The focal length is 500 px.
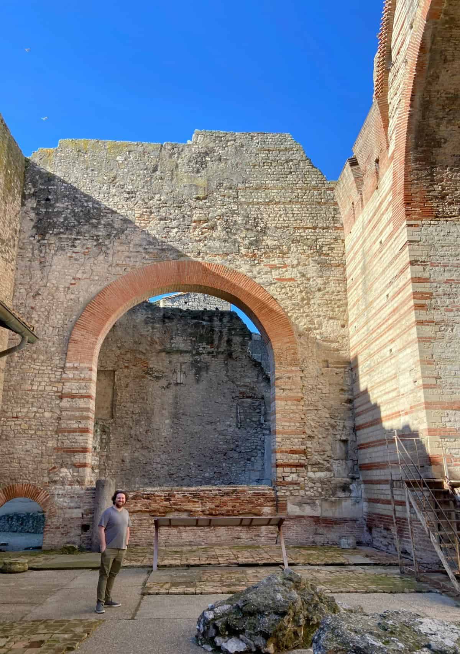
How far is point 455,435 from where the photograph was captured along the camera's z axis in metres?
6.30

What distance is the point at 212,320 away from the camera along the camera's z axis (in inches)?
510

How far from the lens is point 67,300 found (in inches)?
359

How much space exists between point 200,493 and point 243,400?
4.43 metres

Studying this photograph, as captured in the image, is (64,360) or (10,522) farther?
(10,522)

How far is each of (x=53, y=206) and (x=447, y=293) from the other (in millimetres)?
7159

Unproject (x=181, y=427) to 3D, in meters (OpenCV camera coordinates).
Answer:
(-1.18, 2.45, 12.19)

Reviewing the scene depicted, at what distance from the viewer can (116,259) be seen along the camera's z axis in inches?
370

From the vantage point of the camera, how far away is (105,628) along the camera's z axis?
3.59m

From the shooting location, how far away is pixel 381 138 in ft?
26.8

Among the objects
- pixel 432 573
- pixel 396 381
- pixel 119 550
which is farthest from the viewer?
pixel 396 381

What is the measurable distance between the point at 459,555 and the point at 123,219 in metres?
7.69

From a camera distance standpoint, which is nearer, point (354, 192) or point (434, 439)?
point (434, 439)

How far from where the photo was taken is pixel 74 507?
8.08 meters

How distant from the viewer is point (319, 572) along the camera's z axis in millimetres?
5875

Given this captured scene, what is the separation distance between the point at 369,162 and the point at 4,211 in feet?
21.1

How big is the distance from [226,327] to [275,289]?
359 centimetres

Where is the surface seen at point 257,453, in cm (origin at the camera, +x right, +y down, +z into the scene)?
(68, 310, 1225)

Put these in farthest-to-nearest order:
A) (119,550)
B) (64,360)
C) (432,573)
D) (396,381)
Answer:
1. (64,360)
2. (396,381)
3. (432,573)
4. (119,550)

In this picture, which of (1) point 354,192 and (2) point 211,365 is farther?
(2) point 211,365

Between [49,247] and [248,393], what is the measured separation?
5932 millimetres

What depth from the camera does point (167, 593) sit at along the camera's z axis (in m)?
4.70

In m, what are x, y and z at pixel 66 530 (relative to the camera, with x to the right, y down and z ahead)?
(-2.59, 3.22, 7.95)
